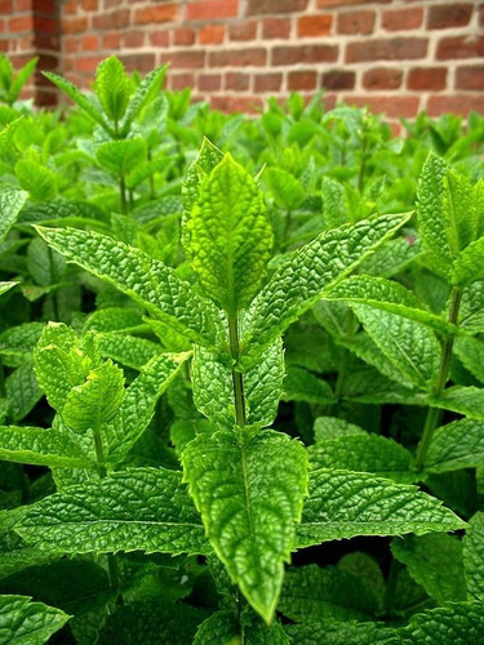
Q: The red brick at (386, 49) length (m)? Format: JSON
A: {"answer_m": 0.22}
Q: how far away is the red brick at (386, 49) from the camera in this shot
In m, please. Format: JSON
A: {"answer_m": 2.71}
